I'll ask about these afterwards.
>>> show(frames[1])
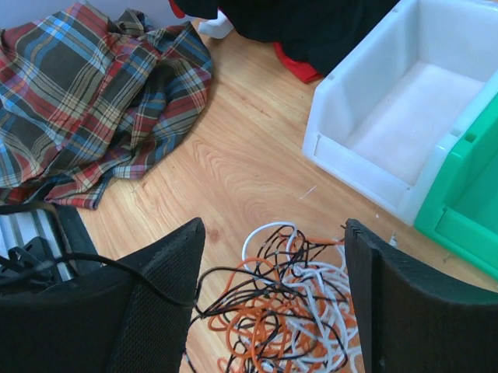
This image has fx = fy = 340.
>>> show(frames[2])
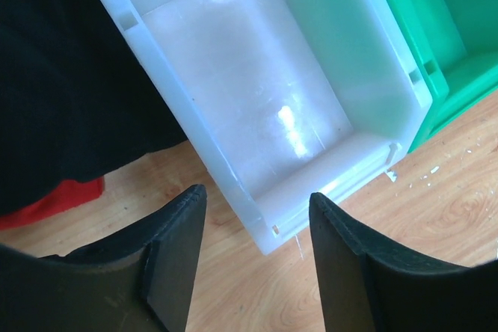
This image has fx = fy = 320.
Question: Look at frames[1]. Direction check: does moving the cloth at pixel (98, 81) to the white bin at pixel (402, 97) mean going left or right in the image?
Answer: right

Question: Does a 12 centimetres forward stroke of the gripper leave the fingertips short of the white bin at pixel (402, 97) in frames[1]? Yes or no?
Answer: Yes

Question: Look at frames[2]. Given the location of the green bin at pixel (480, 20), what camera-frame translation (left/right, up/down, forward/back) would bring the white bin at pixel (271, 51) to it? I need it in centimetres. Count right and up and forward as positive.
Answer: 17, 3, 3

